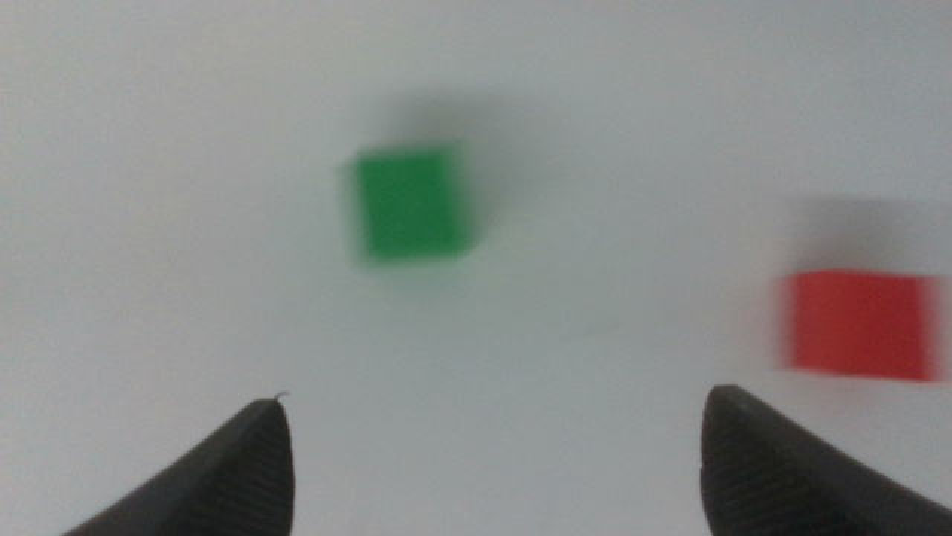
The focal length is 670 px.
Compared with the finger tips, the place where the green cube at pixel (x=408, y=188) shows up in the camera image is higher.
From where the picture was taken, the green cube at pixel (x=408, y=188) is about 12 inches away.
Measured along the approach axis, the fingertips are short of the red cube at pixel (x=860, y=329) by 7 inches.
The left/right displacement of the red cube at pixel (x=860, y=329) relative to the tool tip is 7 inches to the right.
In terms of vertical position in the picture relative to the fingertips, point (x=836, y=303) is further up.
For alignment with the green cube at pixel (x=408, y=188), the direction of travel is left.
